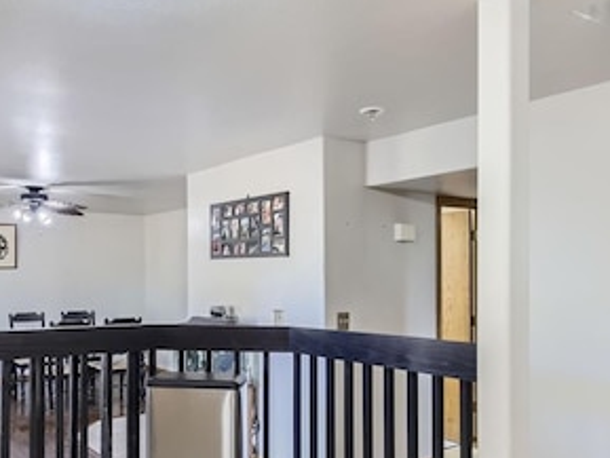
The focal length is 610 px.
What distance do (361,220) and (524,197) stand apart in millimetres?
2298

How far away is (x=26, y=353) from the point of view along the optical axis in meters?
2.86

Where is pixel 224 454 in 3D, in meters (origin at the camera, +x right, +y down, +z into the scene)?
(-0.42, 1.16, 3.01)

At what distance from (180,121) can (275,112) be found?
0.62 m

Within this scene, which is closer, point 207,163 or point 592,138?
point 592,138

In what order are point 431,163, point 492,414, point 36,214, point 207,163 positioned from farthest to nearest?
1. point 36,214
2. point 207,163
3. point 431,163
4. point 492,414

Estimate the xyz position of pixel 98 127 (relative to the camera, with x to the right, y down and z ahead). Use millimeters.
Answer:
(-1381, -665, 3949)

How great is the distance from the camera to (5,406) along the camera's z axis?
2.87 metres

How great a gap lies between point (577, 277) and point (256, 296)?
2311 millimetres

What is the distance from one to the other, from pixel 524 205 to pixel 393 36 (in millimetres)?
910

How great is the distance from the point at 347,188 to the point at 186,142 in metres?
1.21

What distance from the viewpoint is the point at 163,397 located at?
9.98 feet

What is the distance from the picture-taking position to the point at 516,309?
228 centimetres

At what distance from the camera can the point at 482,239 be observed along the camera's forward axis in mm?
2356

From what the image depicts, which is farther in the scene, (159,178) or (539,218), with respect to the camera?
(159,178)

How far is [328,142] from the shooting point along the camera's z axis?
14.5ft

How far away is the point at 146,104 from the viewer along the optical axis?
138 inches

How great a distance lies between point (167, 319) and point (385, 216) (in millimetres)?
5158

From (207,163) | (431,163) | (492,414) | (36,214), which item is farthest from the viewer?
(36,214)

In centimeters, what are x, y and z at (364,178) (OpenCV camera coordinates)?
(41, -36, 465)

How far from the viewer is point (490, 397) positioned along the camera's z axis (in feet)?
7.48

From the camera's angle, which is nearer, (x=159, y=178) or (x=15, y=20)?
(x=15, y=20)

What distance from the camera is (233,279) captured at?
516cm
